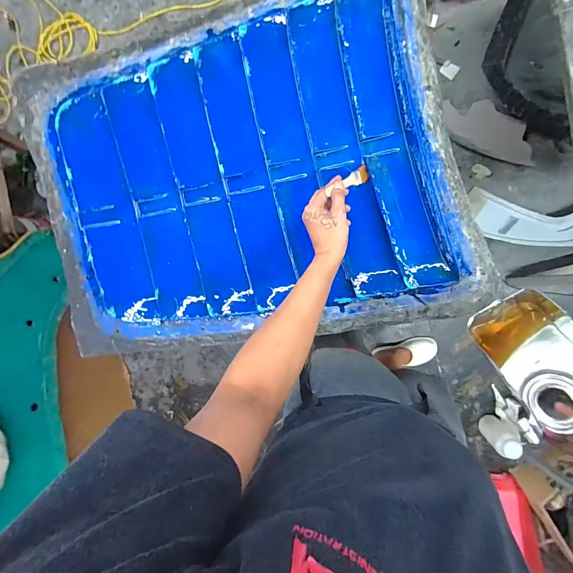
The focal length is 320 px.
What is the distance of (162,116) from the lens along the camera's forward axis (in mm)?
623

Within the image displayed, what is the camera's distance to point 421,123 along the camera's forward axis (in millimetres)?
553

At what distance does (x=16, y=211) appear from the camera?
1358 millimetres

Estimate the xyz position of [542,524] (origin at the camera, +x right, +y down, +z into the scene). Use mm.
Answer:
(986, 907, 1232)

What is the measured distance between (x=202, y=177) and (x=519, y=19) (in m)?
1.304

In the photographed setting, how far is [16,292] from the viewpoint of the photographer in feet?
3.604

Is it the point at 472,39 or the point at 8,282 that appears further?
the point at 472,39

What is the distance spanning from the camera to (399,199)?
23.09 inches

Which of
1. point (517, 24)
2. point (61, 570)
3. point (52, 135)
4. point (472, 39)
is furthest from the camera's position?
point (472, 39)

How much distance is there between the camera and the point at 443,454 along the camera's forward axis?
331 millimetres

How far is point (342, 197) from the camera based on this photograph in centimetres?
51.1

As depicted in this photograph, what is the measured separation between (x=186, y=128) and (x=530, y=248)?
1.371 metres

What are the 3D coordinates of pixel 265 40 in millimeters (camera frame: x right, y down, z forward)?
(-36, -454, 571)

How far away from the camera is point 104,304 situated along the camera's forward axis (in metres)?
0.654

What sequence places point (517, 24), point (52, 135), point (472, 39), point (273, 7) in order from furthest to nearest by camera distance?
point (472, 39) → point (517, 24) → point (52, 135) → point (273, 7)

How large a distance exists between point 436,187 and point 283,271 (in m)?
0.321

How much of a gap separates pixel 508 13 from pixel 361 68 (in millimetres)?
1019

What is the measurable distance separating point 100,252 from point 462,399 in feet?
4.653

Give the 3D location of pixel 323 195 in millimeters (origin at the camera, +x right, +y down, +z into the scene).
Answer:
(62, -151, 519)

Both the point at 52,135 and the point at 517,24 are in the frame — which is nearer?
the point at 52,135

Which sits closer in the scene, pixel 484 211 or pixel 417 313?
pixel 417 313

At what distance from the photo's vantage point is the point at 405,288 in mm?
574

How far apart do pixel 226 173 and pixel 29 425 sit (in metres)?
1.050
